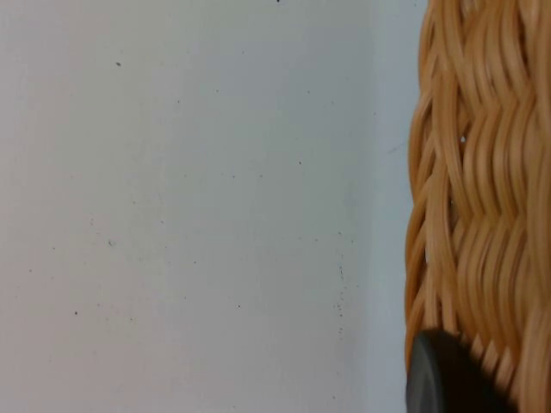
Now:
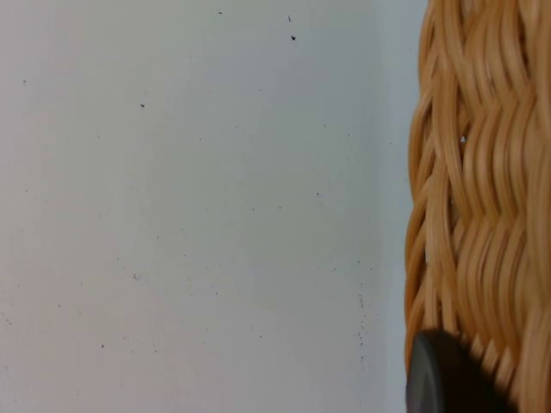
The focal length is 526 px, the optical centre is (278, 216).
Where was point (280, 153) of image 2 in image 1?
[262, 120]
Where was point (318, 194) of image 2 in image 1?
[300, 163]
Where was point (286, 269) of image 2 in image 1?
[266, 240]
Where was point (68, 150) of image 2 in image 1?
[39, 108]
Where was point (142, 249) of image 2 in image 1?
[117, 214]
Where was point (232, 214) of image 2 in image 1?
[212, 182]
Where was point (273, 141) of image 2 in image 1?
[255, 107]
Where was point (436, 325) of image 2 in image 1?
on the gripper
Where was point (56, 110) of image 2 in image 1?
[27, 66]
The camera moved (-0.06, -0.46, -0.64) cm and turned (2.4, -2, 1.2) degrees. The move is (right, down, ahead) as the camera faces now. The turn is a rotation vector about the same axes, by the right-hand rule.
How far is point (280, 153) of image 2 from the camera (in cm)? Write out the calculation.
Match in image 1: (262, 120)
Lens distortion: small
With the camera's turn undone = (262, 120) rotated by (-2.4, 2, -1.2) degrees = (279, 143)
Shift in y = 143 - 153 = -10 px
Pixels from centre = 143 - 216 = -73 px
Depth = (focal length × move down - pixels from centre × move ahead) / shift = (526 × (-0.46) - (-73) × (-0.64)) / (-10) = (-241.96 - 46.72) / (-10) = -288.68 / (-10) = 28.9 cm
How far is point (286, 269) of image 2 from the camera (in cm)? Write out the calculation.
Match in image 1: (266, 240)
Lens distortion: small
With the camera's turn undone = (266, 240) rotated by (-2.4, 2, -1.2) degrees = (285, 262)
Shift in y = 262 - 269 = -7 px, too small to triangulate
Estimated depth ≈ 29.3 cm
